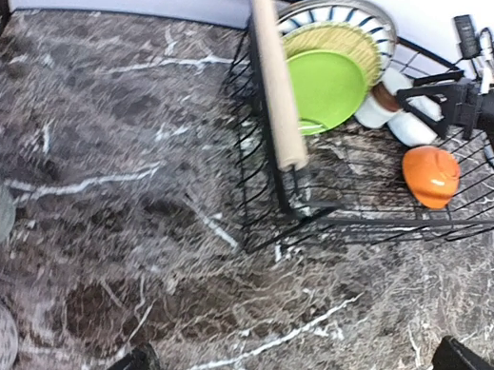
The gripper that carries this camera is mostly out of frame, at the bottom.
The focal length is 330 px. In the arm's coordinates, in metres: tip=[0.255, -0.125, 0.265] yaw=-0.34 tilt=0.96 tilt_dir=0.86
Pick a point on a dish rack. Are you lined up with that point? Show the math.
Dish rack: at (349, 198)
Going straight down, the gripper lands at: (180, 341)
Error right in the picture: about 0.227 m
Error up in the picture: about 0.209 m
Picture right, in the arm's axes = (cos(yaw), sin(yaw)) = (cos(-0.34), sin(-0.34)) = (0.943, -0.333)
Picture up, in the arm's axes = (-sin(yaw), cos(yaw)) = (0.333, 0.943)
Move = error right * picture right + error up * picture up = 0.227 * (0.943, -0.333) + 0.209 * (0.333, 0.943) = (0.284, 0.121) m
Goal = tip + move = (0.255, -0.125) + (0.284, 0.121) = (0.539, -0.004) m
Distance to move = sqrt(0.284^2 + 0.121^2) = 0.309 m
Lined up (within 0.02 m)? 0.309 >= 0.02, so no
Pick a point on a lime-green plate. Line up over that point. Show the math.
Lime-green plate: at (330, 85)
Going straight down, the gripper lands at: (180, 341)
Error right in the picture: about 0.146 m
Error up in the picture: about 0.323 m
Picture right, in the arm's axes = (cos(yaw), sin(yaw)) = (cos(-0.34), sin(-0.34)) = (0.943, -0.333)
Picture up, in the arm's axes = (-sin(yaw), cos(yaw)) = (0.333, 0.943)
Move = error right * picture right + error up * picture up = 0.146 * (0.943, -0.333) + 0.323 * (0.333, 0.943) = (0.245, 0.256) m
Goal = tip + move = (0.255, -0.125) + (0.245, 0.256) = (0.500, 0.131) m
Distance to move = sqrt(0.245^2 + 0.256^2) = 0.354 m
Lined up before the move (within 0.02 m)? 0.354 >= 0.02, so no
